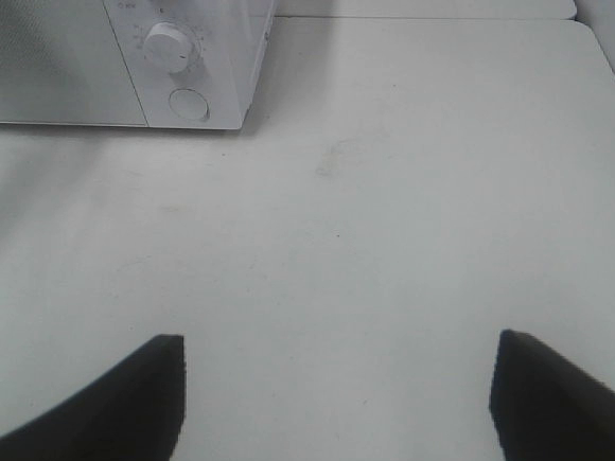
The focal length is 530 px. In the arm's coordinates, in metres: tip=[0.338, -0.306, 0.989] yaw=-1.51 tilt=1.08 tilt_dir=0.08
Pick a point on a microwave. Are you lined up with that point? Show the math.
Microwave: pixel (201, 75)
Spot straight below the gripper: below the picture
Offset right in the picture ≈ -0.118 m
Offset up in the picture ≈ 0.359 m
Picture right, in the arm's axes = (cos(yaw), sin(yaw)) = (cos(-1.51), sin(-1.51)) = (0.061, -0.998)
Picture up, in the arm's axes = (-sin(yaw), cos(yaw)) = (0.998, 0.061)
Move = offset right × picture right + offset up × picture up = -0.118 × (0.061, -0.998) + 0.359 × (0.998, 0.061) = (0.351, 0.140) m
New position = tip + move = (0.338, -0.306) + (0.351, 0.140) = (0.689, -0.166) m
Distance to move = √(0.351² + 0.140²) = 0.378 m
Lined up (within 0.02 m)? 0.378 ≥ 0.02, so no
